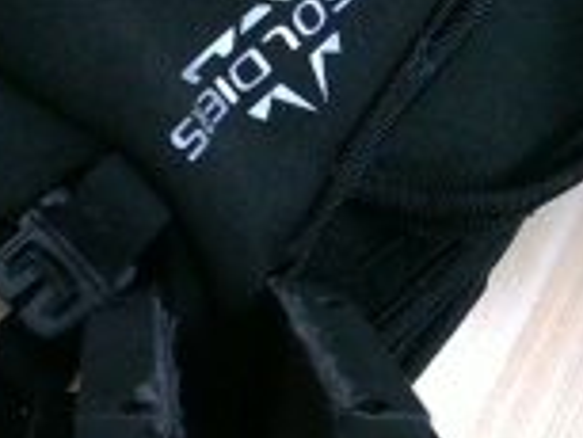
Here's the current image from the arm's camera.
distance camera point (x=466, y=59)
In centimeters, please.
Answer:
About 13.3 cm
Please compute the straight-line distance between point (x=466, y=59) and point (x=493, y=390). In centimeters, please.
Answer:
About 5.5 cm
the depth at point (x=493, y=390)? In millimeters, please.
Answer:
About 145 mm
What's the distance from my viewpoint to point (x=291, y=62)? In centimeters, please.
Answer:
About 11.8 cm
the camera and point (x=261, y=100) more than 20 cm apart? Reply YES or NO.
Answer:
NO
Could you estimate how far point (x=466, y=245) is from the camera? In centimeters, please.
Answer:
About 12.3 cm
